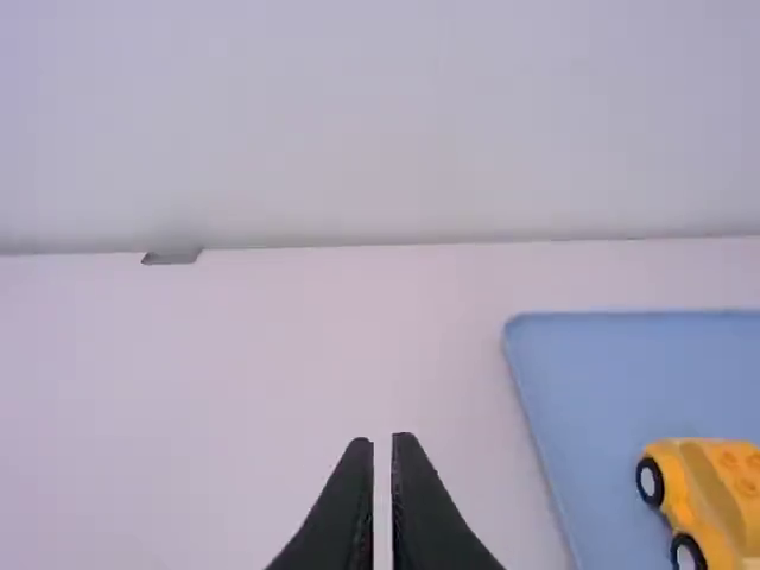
Operator: Compute the lateral displacement of the blue tray at pixel <610, 382> from the center of the fingertips. Reply in plain English.
Robot: It's 18.7 cm right.
Operator: If the gripper moves 51 cm in the direction it points, is it still short of the blue tray at pixel <610, 382>, or not? (Y/N)
Robot: N
Operator: How far do the fingertips need to slide left or right to match up with the yellow car at pixel <703, 481>? Reply in plain English.
Robot: For the yellow car at pixel <703, 481>: 17.5 cm right.
